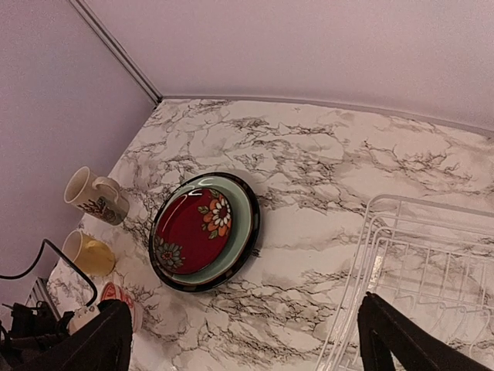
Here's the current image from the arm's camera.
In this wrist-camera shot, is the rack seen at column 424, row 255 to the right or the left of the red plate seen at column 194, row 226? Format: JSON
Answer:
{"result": "right"}
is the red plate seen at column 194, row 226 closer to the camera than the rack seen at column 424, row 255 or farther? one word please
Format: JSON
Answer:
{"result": "farther"}
